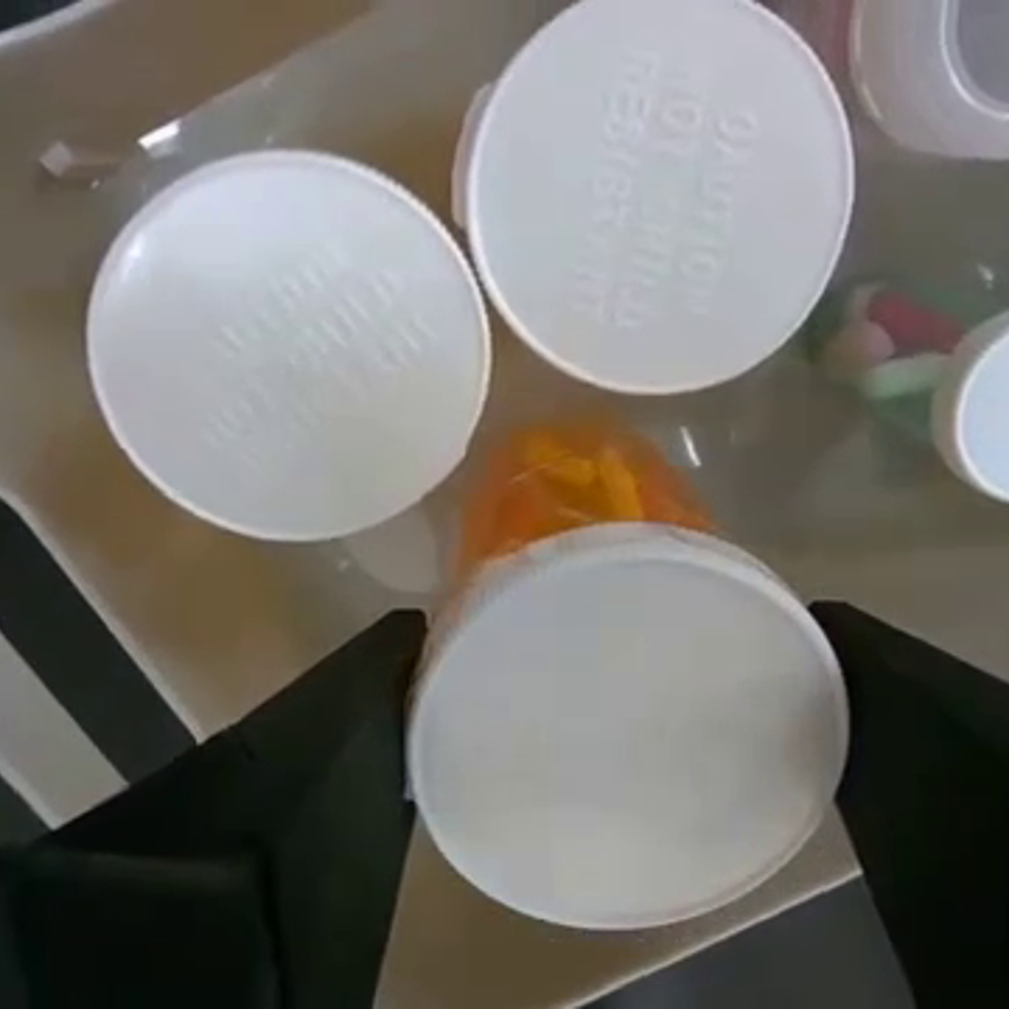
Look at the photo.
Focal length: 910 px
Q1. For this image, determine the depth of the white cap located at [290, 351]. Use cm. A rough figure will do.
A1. 9

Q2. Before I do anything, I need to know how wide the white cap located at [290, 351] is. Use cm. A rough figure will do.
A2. 4

